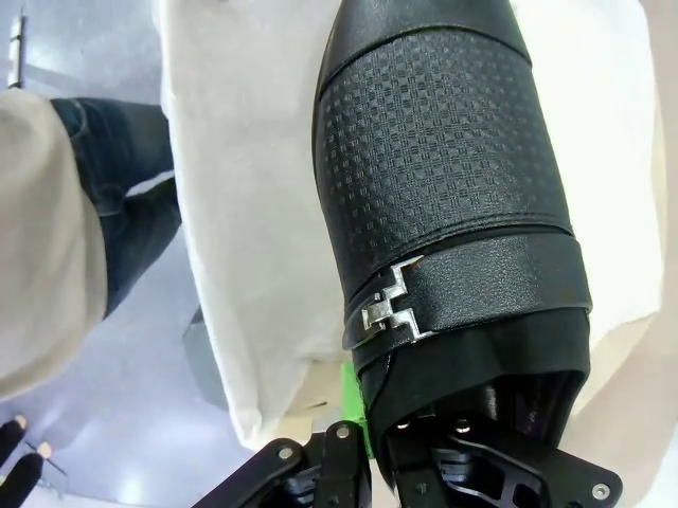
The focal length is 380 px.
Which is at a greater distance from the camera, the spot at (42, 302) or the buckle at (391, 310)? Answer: the spot at (42, 302)
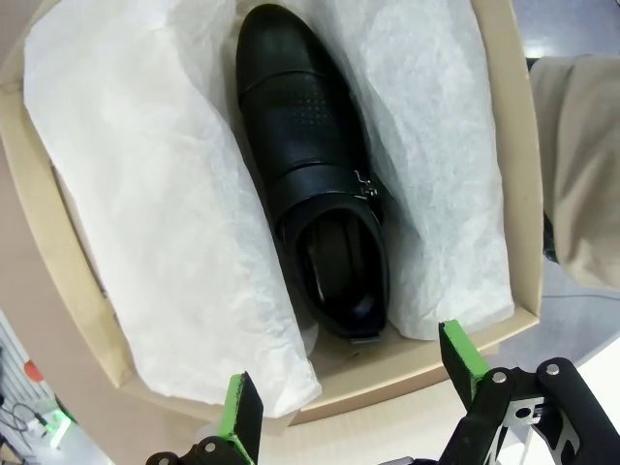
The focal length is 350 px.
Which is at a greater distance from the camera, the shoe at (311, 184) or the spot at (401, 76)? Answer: the shoe at (311, 184)
